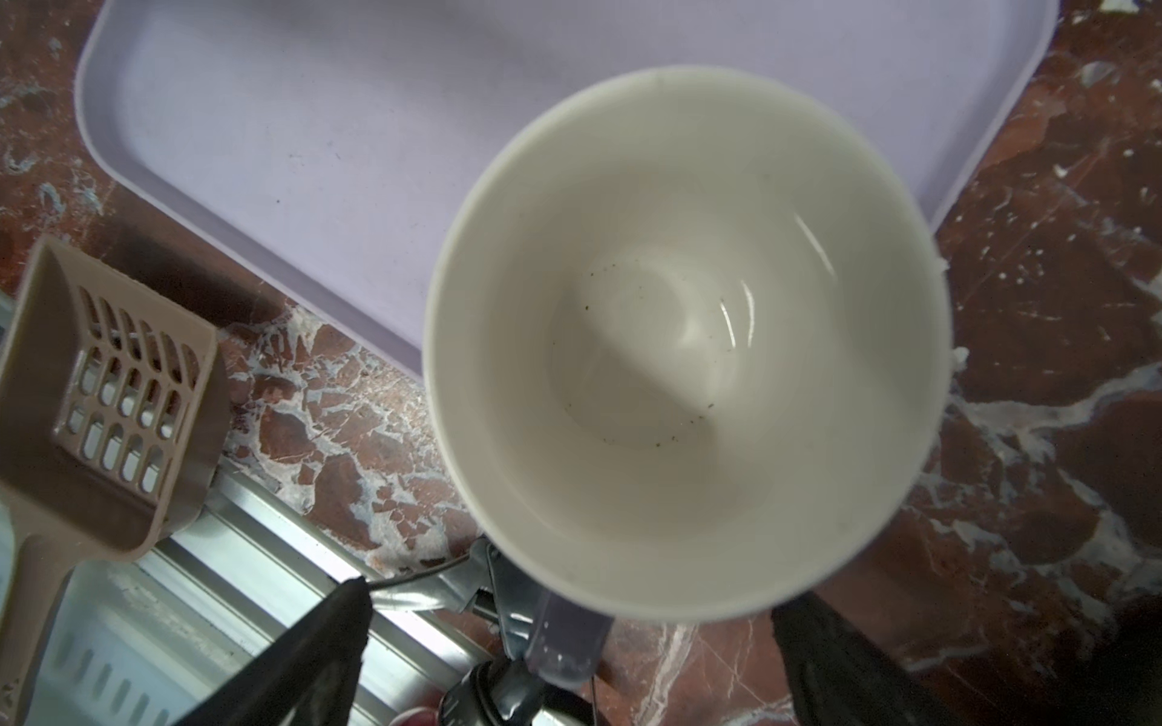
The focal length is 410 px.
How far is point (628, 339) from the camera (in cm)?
15.1
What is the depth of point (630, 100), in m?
0.07
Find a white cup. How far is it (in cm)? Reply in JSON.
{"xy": [687, 339], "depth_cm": 15.1}
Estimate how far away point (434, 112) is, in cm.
16.0
